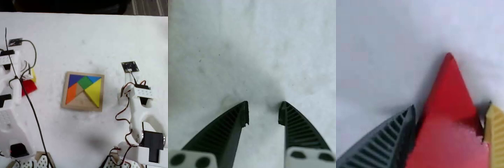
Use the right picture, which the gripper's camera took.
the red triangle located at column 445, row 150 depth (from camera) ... 13 cm
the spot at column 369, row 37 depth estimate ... 10 cm
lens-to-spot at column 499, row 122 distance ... 11 cm
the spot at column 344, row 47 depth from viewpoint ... 11 cm
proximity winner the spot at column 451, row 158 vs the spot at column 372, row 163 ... the spot at column 372, row 163
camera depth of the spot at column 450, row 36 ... 10 cm
